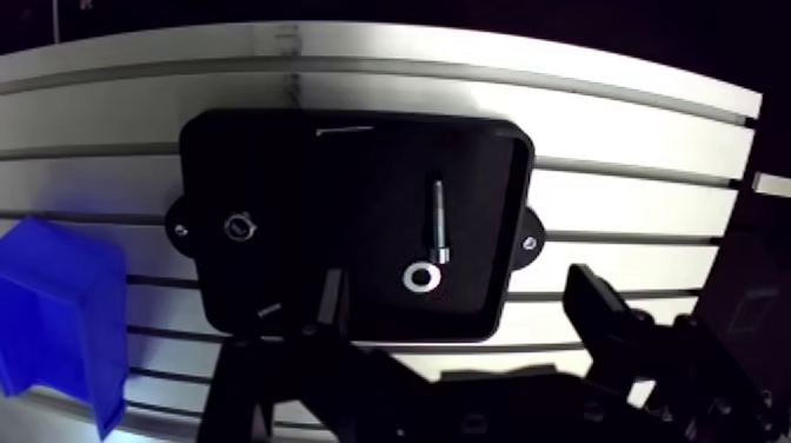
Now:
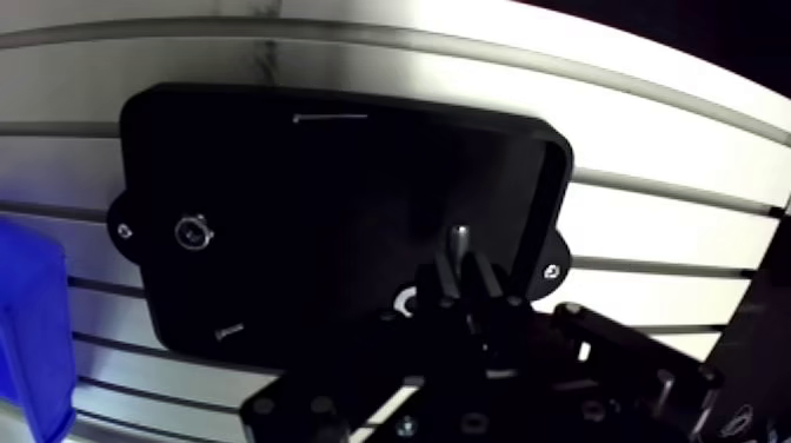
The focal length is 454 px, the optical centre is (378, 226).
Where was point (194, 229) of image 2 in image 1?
[241, 224]
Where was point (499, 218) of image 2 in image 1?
[483, 202]
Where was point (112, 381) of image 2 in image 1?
[161, 369]
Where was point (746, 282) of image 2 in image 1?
[715, 248]
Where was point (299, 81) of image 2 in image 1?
[319, 104]
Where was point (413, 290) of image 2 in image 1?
[419, 264]
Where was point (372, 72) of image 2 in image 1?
[375, 94]
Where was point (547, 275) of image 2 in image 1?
[526, 246]
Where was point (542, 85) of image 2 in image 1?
[507, 94]
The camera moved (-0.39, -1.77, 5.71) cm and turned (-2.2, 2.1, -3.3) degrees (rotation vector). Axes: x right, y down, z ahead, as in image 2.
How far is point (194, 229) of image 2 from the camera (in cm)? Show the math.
Match in image 1: (241, 224)
Lens distortion: too large to triangulate
Depth by eye: about 20.6 cm
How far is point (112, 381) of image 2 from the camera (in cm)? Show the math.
Match in image 1: (161, 369)
Lens distortion: too large to triangulate
Depth by eye: about 28.0 cm
